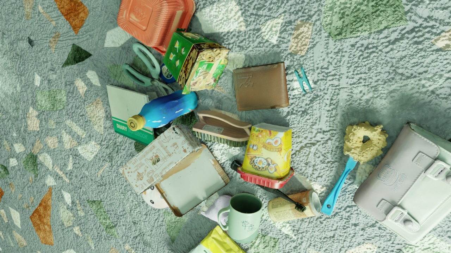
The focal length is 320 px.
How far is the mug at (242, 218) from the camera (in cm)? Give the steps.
Endpoints: (241, 193), (242, 243)
Actual span ≈ 13.0 cm
Span in pixels = √((242 - 241)² + (243 - 193)²) = 50 px
Distance from the camera = focal length × actual span / span in pixels = 320 × 13.0 / 50 = 83.2 cm
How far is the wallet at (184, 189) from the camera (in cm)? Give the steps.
Endpoints: (164, 198), (207, 174)
Actual span ≈ 13.7 cm
Span in pixels = √((207 - 164)² + (198 - 174)²) = 49 px
Distance from the camera = focal length × actual span / span in pixels = 320 × 13.7 / 49 = 89.5 cm
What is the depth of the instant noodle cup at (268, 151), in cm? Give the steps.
Endpoints: (265, 123), (265, 186)
Actual span ≈ 14.5 cm
Span in pixels = 186 - 123 = 63 px
Distance from the camera = focal length × actual span / span in pixels = 320 × 14.5 / 63 = 73.7 cm
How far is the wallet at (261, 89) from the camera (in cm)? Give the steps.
Endpoints: (234, 90), (287, 84)
Actual span ≈ 11.9 cm
Span in pixels = √((287 - 234)² + (90 - 84)²) = 53 px
Distance from the camera = focal length × actual span / span in pixels = 320 × 11.9 / 53 = 71.8 cm
